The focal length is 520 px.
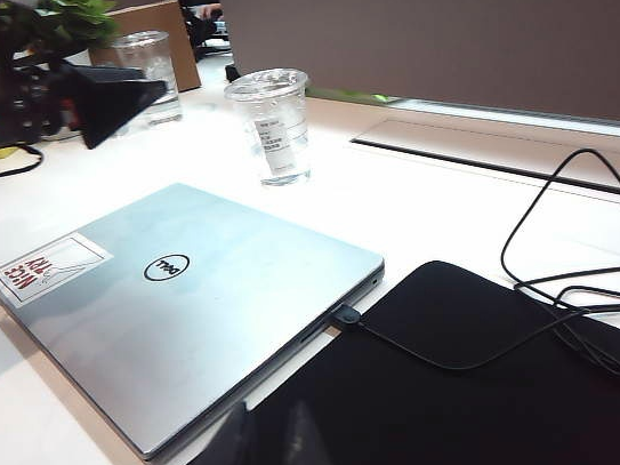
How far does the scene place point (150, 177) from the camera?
0.718 meters

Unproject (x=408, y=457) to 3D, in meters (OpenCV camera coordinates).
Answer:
(0.053, 0.121, 0.283)

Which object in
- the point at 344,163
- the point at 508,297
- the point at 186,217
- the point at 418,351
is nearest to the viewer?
the point at 418,351

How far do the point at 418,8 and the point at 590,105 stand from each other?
0.255 meters

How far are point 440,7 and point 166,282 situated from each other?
495 millimetres

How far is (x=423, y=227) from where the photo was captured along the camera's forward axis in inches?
19.44

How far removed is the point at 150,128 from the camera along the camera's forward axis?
0.922 m

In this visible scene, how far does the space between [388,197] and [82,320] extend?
1.048 feet

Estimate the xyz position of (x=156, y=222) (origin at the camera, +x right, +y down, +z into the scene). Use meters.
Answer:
(-0.162, -0.011, 0.555)

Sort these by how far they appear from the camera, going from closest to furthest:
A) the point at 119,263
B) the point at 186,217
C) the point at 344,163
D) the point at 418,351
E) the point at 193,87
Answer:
the point at 418,351, the point at 119,263, the point at 186,217, the point at 344,163, the point at 193,87

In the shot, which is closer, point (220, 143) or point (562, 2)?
point (562, 2)

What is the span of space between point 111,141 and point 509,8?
0.653 meters

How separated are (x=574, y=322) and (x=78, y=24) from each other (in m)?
0.906

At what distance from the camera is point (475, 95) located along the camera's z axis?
0.698 meters

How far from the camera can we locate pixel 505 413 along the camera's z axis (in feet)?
0.973

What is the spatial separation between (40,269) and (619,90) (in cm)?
63.1

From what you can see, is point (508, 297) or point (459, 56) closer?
point (508, 297)

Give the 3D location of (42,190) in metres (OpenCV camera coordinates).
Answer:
(-0.376, -0.060, 0.743)

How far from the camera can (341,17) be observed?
794mm

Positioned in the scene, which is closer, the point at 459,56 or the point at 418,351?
the point at 418,351

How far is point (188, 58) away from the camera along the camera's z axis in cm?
111.4

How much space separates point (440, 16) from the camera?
67.4 centimetres

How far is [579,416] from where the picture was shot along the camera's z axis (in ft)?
0.943
